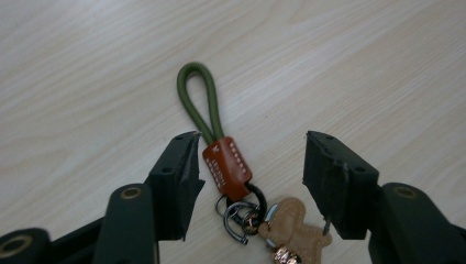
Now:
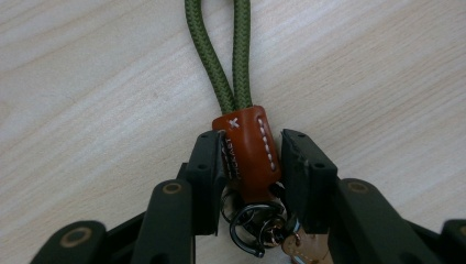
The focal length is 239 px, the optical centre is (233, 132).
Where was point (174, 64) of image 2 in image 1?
[176, 119]
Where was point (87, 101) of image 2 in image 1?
[119, 146]
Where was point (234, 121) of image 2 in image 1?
[216, 147]
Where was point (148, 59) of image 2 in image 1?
[160, 118]
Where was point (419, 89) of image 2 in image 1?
[331, 124]
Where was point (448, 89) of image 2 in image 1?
[349, 123]
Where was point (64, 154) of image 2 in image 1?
[101, 182]
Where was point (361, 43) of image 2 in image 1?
[290, 100]
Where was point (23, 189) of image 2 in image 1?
[69, 210]
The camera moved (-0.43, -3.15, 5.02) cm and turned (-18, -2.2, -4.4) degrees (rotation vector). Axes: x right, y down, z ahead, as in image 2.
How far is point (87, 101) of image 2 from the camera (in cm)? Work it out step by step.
Same point in image 1: (119, 146)
Lens distortion: small
Corrected for the turn = (119, 146) rotated by (18, 2.2, 4.4) degrees = (128, 61)
Disparity in x = 128 - 87 = 41 px
Pixels from centre = 128 - 233 = -105 px
Depth = (focal length · move right - pixels from centre · move ahead) / disparity = (239 · (-0.43) - (-105) · 5.02) / 41 = (-102.77 - (-527.1)) / 41 = 424.33 / 41 = 10.3 cm
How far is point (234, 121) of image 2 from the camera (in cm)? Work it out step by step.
Same point in image 1: (216, 147)
Lens distortion: small
Corrected for the turn = (216, 147) rotated by (18, 2.2, 4.4) degrees = (227, 70)
Disparity in y = 70 - 121 = -51 px
Pixels from centre = 70 - 132 = -62 px
Depth = (focal length · move down - pixels from centre · move ahead) / disparity = (239 · (-3.15) - (-62) · 5.02) / (-51) = (-752.85 - (-311.24)) / (-51) = -441.61 / (-51) = 8.7 cm
